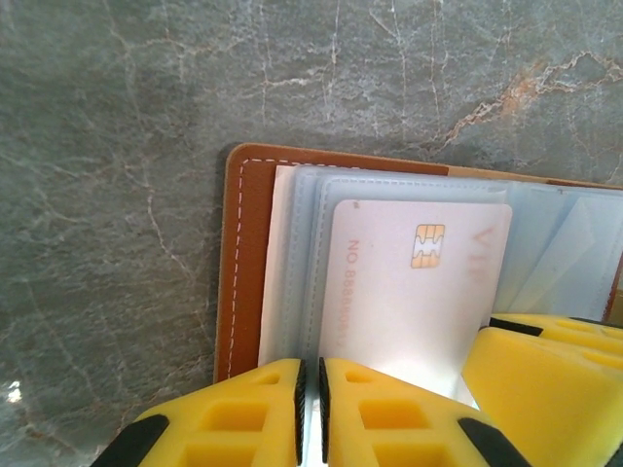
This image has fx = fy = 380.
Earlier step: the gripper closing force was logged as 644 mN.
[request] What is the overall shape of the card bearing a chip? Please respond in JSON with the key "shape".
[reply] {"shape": "rectangular with rounded corners"}
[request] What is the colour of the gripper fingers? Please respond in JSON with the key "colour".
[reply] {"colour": "yellow"}
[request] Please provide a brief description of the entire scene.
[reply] An open brown holder with stitched edges and translucent plastic sleeves lies on a grey, veined surface. A pale card with a chip sits in one of the sleeves. Yellow gripper fingers extend into view from the bottom of the image.
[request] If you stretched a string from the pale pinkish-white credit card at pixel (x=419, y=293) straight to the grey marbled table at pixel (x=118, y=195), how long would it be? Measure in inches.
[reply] 2.8
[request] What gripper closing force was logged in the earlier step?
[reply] The logged gripper closing force was 644 mN.
